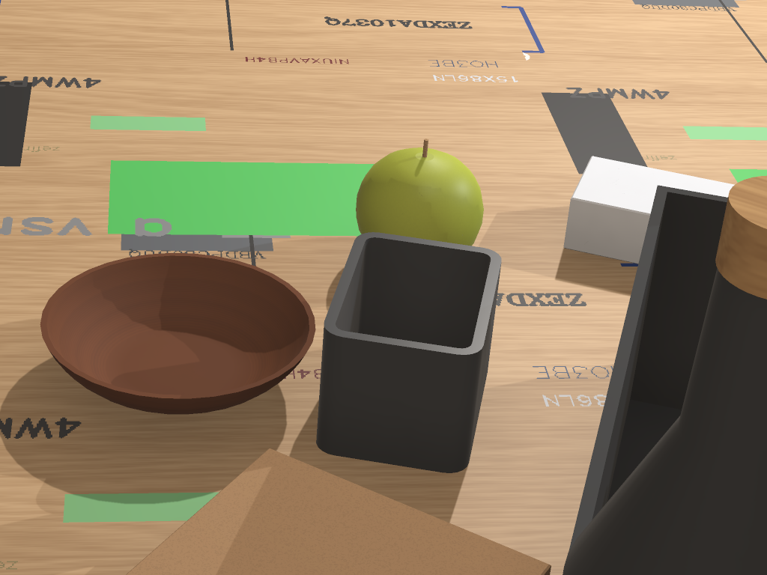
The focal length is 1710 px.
more remote of the point at [405, 81] and the bowl near [177, 332]	The point at [405, 81].
range offset the point at [492, 342] behind the point at [643, 297]	6.8in.
the bin near [404, 378] depth estimate	30.3in.
